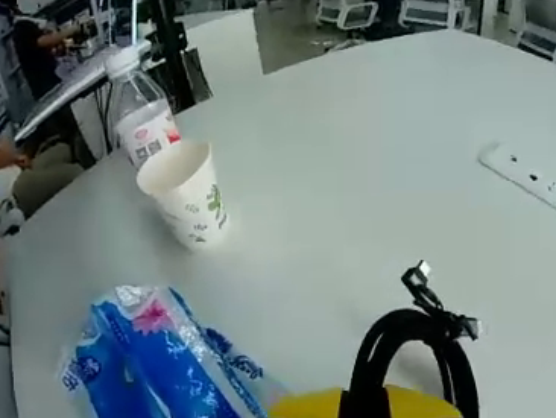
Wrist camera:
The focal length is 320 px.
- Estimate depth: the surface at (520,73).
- about 478 millimetres
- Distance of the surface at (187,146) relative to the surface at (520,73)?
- about 634 millimetres
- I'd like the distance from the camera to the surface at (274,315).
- about 222 millimetres
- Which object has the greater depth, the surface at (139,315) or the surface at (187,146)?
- the surface at (187,146)
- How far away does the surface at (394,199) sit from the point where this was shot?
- about 279 millimetres
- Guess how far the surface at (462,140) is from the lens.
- about 328 millimetres
